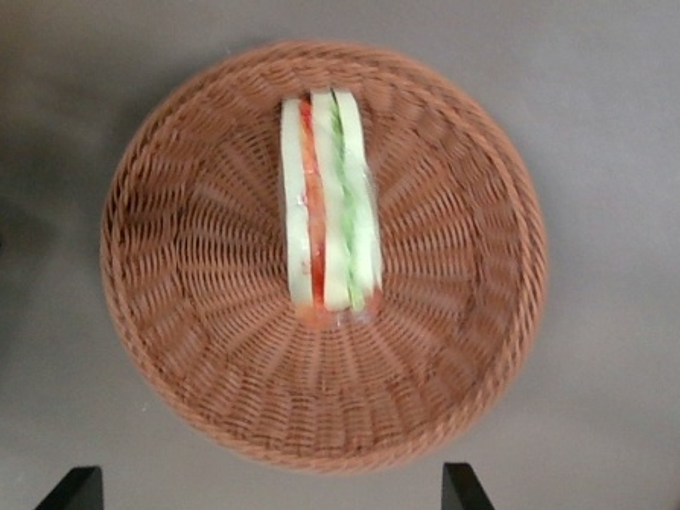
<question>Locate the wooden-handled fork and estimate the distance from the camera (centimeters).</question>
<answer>Wooden-handled fork not visible</answer>
<question>Can you see the basket? Write 1 for yes and 0 for no.</question>
<answer>1</answer>
<question>How far off is the point at (516,300) from the point at (203,465)? Answer in centimeters.</question>
<answer>29.3</answer>
